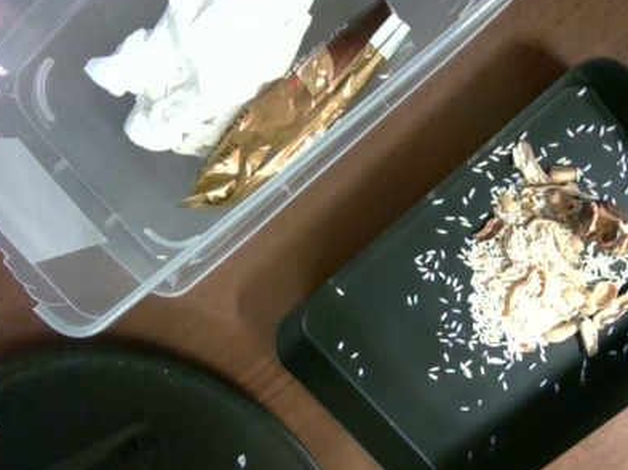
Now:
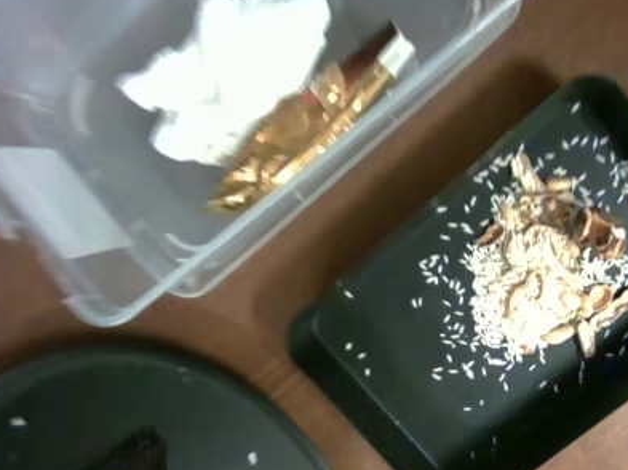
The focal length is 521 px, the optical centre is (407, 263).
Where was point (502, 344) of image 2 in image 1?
[501, 342]
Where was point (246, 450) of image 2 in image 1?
[235, 452]
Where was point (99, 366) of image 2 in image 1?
[77, 369]
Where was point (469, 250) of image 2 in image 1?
[467, 244]
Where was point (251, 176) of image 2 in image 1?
[233, 169]
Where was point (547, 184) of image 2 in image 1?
[550, 175]
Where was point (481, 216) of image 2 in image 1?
[480, 209]
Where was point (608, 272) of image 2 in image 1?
[612, 267]
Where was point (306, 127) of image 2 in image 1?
[291, 114]
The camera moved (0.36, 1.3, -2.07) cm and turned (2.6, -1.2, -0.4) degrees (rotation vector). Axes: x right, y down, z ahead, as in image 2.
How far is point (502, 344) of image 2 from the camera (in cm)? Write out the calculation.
Same point in image 1: (501, 342)
Lens distortion: small
Corrected for the turn = (501, 342) rotated by (-2.6, 1.2, 0.4) degrees = (512, 367)
Disparity in y = 367 − 344 = 23 px
Pixels from centre = 367 − 263 = 104 px
Depth = (focal length × move down − pixels from centre × move ahead) ÷ disparity = (521 × 1.3 − 104 × (-2.07)) ÷ 23 = (677.3 − (-215.28)) ÷ 23 = 892.58 ÷ 23 = 38.8 cm
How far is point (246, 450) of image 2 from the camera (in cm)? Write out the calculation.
Same point in image 1: (235, 452)
Lens distortion: small
Corrected for the turn = (235, 452) rotated by (-2.6, 1.2, 0.4) degrees = (243, 477)
Disparity in y = 477 − 450 = 27 px
Pixels from centre = 477 − 263 = 214 px
Depth = (focal length × move down − pixels from centre × move ahead) ÷ disparity = (521 × 1.3 − 214 × (-2.07)) ÷ 27 = (677.3 − (-442.98)) ÷ 27 = 1120.28 ÷ 27 = 41.5 cm
